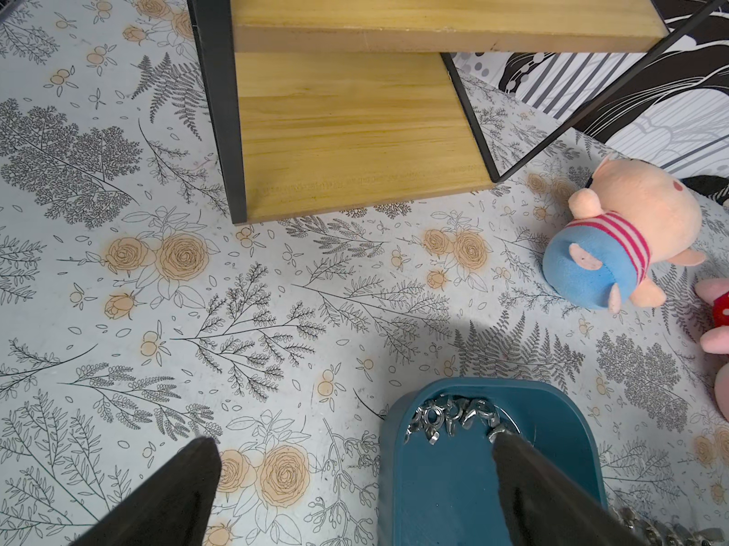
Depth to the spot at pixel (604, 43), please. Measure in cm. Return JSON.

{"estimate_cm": 19.3}

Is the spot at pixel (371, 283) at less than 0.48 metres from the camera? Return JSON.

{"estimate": true}

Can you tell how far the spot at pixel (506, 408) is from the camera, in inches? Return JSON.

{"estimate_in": 11.5}

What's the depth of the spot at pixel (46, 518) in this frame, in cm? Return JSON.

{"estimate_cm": 18.0}

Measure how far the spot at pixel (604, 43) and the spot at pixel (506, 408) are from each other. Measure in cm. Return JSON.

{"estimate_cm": 26.7}

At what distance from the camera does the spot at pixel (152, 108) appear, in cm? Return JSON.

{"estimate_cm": 26.9}

